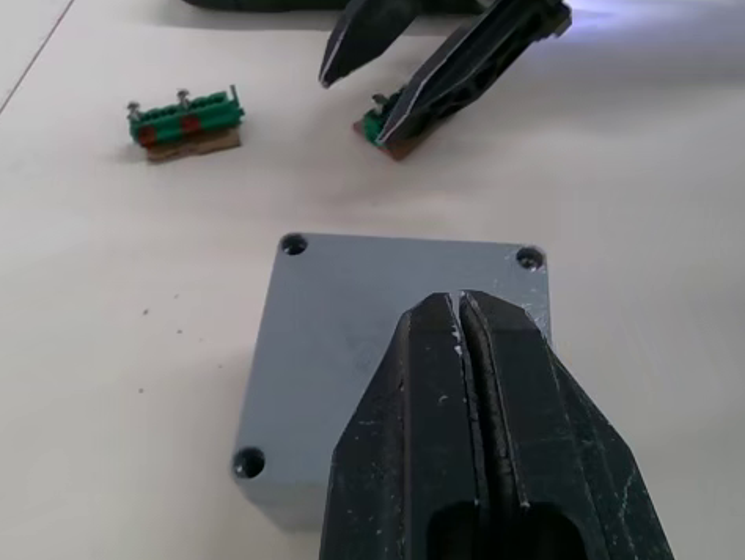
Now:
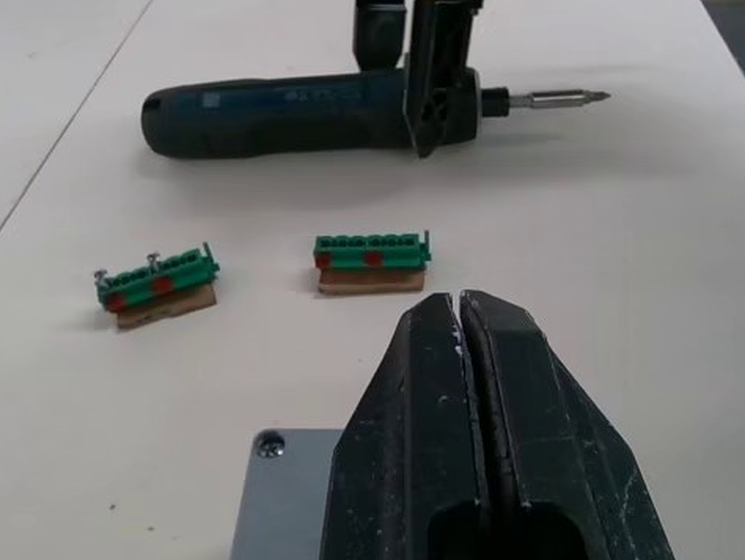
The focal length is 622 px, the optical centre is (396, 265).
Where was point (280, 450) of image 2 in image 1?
[304, 250]
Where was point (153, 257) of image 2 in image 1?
[183, 94]
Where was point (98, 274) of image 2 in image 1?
[130, 106]
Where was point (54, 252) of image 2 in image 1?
[84, 88]
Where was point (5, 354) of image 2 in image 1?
[41, 177]
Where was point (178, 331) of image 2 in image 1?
[205, 167]
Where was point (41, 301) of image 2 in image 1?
[73, 131]
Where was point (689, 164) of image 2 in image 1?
[708, 51]
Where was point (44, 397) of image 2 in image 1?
[80, 216]
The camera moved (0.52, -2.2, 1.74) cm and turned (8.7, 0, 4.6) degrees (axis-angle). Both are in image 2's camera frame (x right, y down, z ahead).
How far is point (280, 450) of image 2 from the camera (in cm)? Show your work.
Same point in image 1: (304, 250)
Lens distortion: small
Corrected for the turn = (304, 250) rotated by (-8.7, 0, -4.6) degrees = (306, 352)
Disparity in y = 352 - 450 = -98 px
Pixels from centre = 352 - 265 = 87 px
Depth = (focal length * move down - pixels from centre * move ahead) / disparity = (622 * (-2.2) - 87 * 1.74) / (-98) = (-1368.4 - 151.38) / (-98) = -1519.78 / (-98) = 15.5 cm
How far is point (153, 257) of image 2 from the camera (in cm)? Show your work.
Same point in image 1: (183, 94)
Lens distortion: small
Corrected for the turn = (183, 94) rotated by (-8.7, 0, -4.6) degrees = (180, 209)
Disparity in y = 209 - 257 = -48 px
Pixels from centre = 209 - 265 = -56 px
Depth = (focal length * move down - pixels from centre * move ahead) / disparity = (622 * (-2.2) - (-56) * 1.74) / (-48) = (-1368.4 - (-97.44)) / (-48) = -1270.96 / (-48) = 26.5 cm
